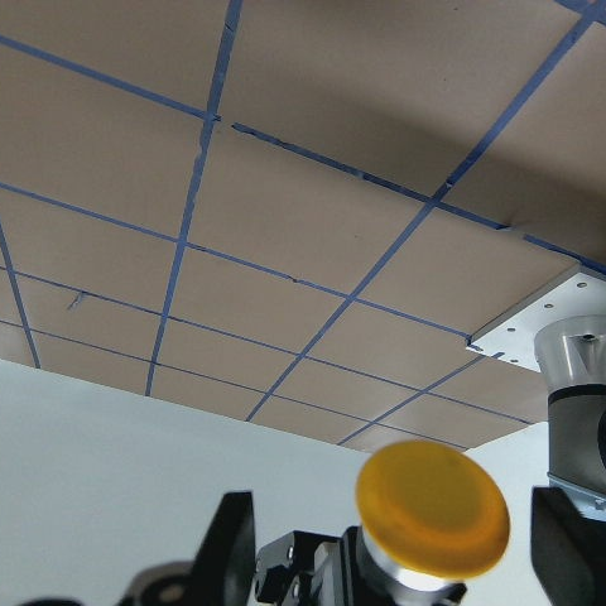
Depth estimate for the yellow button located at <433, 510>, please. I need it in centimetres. 21.8 centimetres
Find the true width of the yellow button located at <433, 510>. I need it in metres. 0.058 metres
